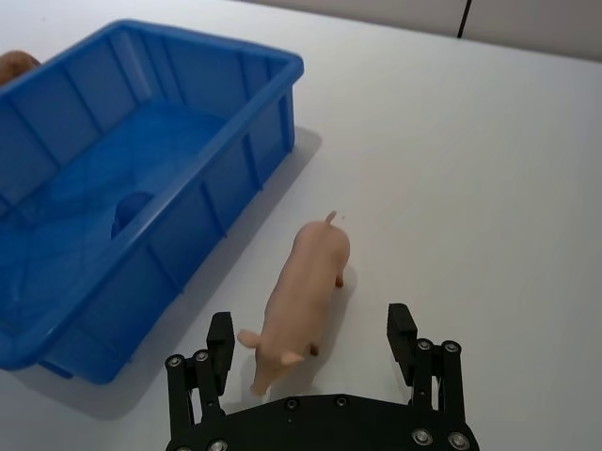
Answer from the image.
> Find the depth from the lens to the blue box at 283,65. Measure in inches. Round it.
approx. 10 in
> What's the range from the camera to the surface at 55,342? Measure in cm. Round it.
approx. 14 cm
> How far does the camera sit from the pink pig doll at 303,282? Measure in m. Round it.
approx. 0.18 m
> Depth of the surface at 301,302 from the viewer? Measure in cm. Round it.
approx. 17 cm
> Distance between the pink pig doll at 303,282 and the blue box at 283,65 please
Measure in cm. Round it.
approx. 16 cm
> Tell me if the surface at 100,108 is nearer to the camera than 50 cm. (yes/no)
yes
